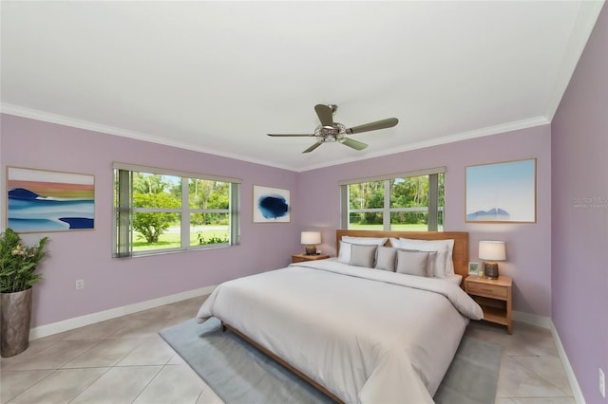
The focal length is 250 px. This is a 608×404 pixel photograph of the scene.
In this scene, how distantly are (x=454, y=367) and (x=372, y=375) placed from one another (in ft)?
3.95

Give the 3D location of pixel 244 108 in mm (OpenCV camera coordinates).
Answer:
(-638, -1006, 2648)

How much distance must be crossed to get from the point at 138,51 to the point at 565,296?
13.1ft

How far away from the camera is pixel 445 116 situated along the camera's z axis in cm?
285

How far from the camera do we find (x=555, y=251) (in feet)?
8.67

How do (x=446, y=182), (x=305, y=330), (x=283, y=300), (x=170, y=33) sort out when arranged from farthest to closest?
1. (x=446, y=182)
2. (x=283, y=300)
3. (x=305, y=330)
4. (x=170, y=33)

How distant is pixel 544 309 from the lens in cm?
288

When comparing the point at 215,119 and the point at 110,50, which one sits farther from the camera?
the point at 215,119

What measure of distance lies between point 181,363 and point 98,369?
2.28 ft

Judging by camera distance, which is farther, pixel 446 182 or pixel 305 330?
pixel 446 182

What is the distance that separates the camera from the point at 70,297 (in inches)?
115

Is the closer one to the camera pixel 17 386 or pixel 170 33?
pixel 170 33

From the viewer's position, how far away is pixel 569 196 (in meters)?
2.06

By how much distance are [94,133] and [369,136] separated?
11.8 ft

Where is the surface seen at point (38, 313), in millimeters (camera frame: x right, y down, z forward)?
(-2926, 1230, 2715)

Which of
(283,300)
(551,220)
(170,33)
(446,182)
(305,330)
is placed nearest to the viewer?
(170,33)

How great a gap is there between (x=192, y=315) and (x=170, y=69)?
295 centimetres

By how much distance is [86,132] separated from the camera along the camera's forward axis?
10.1 ft

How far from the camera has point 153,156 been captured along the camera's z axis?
3635 mm

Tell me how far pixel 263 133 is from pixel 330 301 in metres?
2.35

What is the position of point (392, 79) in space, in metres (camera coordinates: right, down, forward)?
(0.75, -1.04, 2.09)

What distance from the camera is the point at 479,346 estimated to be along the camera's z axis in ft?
8.13

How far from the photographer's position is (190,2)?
1350 mm
